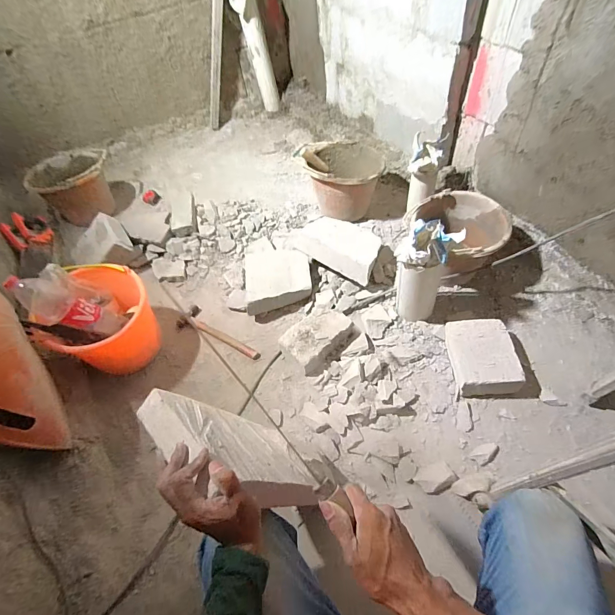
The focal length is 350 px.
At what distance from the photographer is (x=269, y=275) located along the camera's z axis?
3.696 feet

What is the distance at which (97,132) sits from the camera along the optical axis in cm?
177.3

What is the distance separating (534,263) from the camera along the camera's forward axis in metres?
1.078

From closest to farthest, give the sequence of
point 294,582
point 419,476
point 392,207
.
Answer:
1. point 294,582
2. point 419,476
3. point 392,207

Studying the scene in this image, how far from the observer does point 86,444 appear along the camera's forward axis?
0.894 meters

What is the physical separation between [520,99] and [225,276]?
1.053 m

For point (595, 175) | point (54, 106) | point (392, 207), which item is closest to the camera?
point (595, 175)

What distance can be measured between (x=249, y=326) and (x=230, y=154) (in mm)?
1071

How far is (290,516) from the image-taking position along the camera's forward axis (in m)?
0.729

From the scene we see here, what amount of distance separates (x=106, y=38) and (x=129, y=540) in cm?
186.6

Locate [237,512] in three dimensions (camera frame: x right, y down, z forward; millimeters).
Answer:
(-81, 242, 394)

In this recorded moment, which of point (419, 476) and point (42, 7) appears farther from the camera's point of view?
point (42, 7)

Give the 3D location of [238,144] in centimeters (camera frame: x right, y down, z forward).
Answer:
(-33.7, -80.4, 186.0)

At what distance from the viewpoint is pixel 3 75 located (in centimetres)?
149.5

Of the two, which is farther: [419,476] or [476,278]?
[476,278]

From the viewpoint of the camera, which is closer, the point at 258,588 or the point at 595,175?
the point at 258,588

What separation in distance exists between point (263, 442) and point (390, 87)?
136.6 cm

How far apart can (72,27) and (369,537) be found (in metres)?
2.022

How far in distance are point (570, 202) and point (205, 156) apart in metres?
1.534

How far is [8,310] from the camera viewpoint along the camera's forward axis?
85.1 cm

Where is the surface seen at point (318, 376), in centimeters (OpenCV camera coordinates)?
(3.4, 20.0, 96.3)

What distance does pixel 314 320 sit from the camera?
101.6 centimetres

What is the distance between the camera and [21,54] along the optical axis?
1.495 meters
